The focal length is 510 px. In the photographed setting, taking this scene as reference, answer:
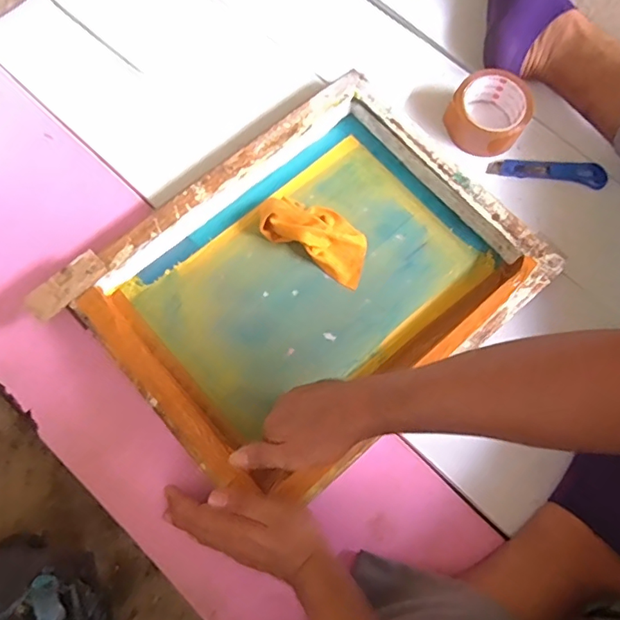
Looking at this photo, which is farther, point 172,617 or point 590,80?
point 590,80

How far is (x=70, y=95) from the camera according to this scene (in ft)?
2.191

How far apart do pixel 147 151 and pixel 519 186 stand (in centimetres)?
48.0

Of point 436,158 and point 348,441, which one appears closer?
point 348,441

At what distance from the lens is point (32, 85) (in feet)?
2.185

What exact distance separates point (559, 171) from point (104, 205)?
0.580 m

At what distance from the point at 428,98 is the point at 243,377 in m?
0.444

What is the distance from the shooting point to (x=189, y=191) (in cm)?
59.8

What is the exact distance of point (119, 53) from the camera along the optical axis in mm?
681

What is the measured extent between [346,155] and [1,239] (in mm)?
441

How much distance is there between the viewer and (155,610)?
0.527 metres

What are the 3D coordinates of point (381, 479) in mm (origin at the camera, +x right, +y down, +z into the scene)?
(79, 189, 564)

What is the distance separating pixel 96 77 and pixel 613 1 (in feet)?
2.436

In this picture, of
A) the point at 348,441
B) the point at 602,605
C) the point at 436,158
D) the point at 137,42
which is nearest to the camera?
the point at 348,441

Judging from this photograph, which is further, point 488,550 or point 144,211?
point 144,211

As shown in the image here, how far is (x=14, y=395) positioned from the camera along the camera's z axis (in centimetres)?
56.1

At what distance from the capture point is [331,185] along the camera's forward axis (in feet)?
2.107

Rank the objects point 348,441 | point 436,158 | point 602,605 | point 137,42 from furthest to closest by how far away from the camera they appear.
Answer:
point 137,42 > point 436,158 > point 602,605 > point 348,441

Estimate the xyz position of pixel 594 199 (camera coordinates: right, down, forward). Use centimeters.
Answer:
(36.5, -14.1, 65.1)

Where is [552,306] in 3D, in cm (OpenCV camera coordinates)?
(29.0, -0.4, 60.5)

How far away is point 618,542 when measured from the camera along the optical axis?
1.611 ft

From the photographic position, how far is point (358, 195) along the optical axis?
63.9 cm

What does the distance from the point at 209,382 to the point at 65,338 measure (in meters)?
0.175
